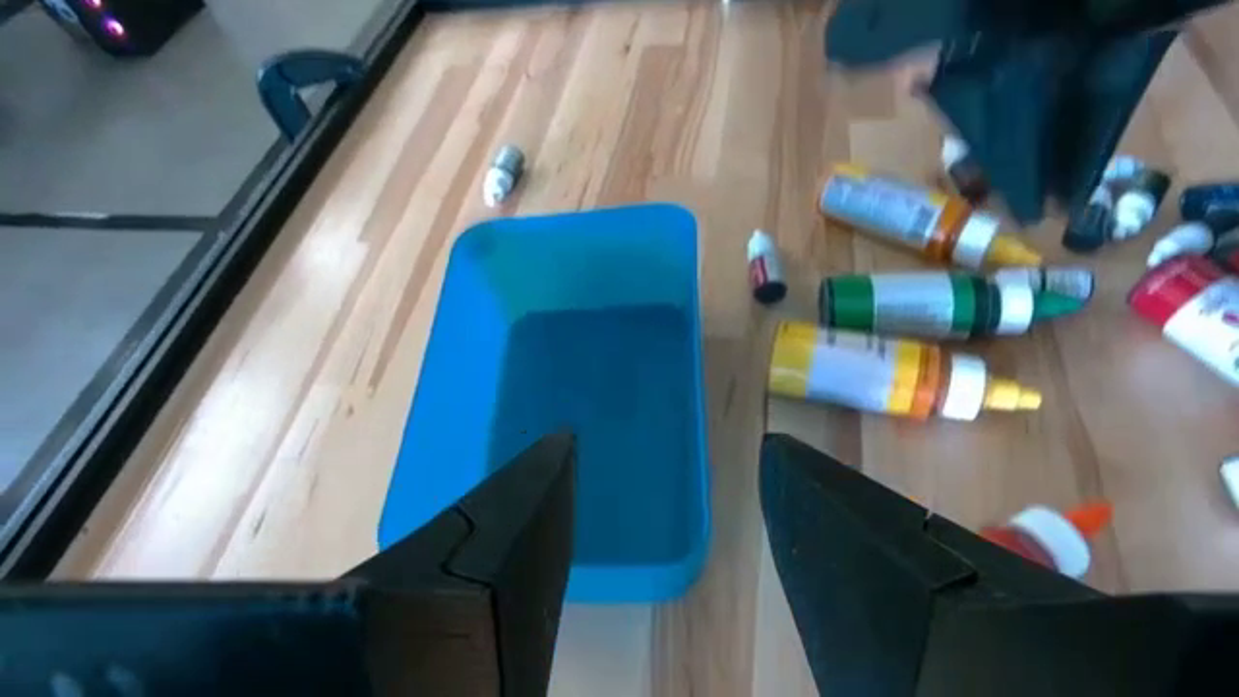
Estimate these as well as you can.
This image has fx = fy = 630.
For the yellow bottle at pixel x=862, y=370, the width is 34mm.
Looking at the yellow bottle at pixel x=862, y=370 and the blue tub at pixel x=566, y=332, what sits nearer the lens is the yellow bottle.
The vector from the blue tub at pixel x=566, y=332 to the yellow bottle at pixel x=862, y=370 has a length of 163mm.
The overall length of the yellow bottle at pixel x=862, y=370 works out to 118mm.
